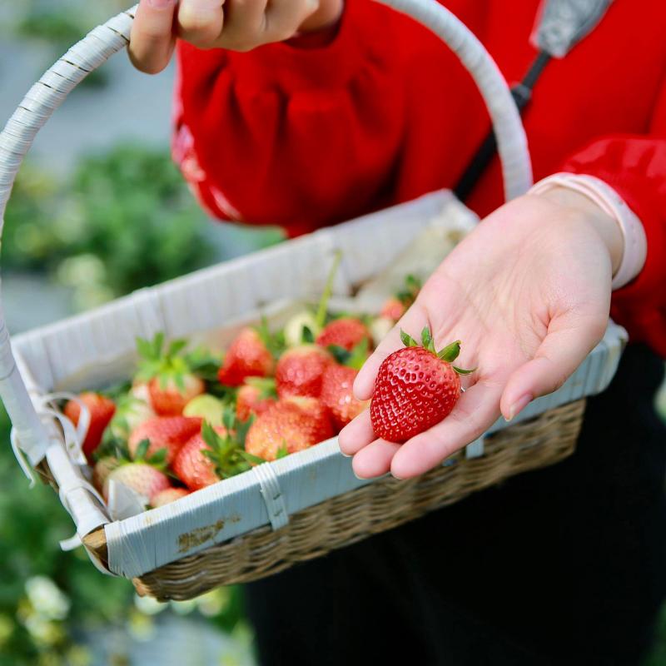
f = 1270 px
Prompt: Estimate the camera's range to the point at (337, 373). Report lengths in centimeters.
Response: 69.4 centimeters

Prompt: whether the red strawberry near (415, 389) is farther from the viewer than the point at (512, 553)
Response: no

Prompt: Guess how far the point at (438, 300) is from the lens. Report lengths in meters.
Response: 0.639 meters

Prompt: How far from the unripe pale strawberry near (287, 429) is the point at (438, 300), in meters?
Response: 0.102 meters

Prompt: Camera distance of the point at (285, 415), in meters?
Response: 0.660 meters

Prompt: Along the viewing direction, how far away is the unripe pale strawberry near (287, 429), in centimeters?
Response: 65.3 centimeters

